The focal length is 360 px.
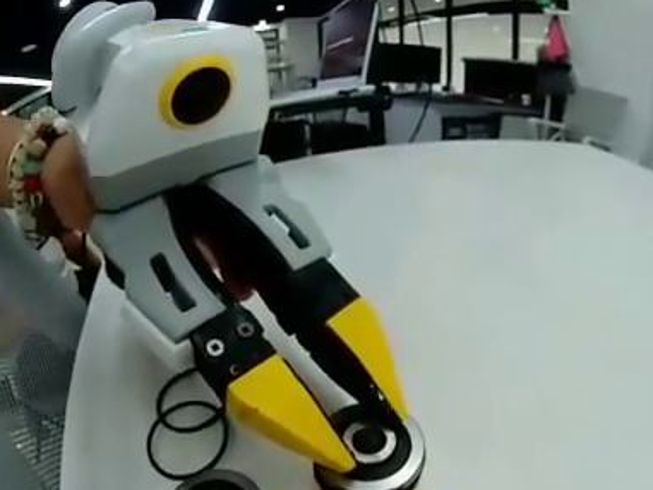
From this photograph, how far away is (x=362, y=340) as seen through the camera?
0.130 meters

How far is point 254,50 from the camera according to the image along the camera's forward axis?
0.371 ft

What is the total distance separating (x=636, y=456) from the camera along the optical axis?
9.8 centimetres

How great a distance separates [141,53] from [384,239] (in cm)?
24.8

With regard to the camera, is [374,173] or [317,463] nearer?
[317,463]

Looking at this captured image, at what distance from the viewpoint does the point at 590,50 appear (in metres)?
1.587

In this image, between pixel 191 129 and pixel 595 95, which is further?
pixel 595 95

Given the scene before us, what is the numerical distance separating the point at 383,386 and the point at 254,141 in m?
0.108

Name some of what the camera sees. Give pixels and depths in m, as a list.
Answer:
- small metal wheel (371, 449): 0.113 m

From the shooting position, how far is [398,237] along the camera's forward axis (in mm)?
310

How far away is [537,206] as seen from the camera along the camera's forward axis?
14.61 inches

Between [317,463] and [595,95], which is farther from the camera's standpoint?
[595,95]

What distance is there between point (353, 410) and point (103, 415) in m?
0.143

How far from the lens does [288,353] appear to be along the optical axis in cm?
19.1

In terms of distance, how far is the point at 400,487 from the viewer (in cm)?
10.2

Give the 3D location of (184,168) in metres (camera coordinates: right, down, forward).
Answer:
(-0.053, -0.030, 0.127)

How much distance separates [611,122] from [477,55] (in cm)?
209.7

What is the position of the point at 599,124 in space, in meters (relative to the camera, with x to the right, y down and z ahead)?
(1.598, -0.846, 1.679)
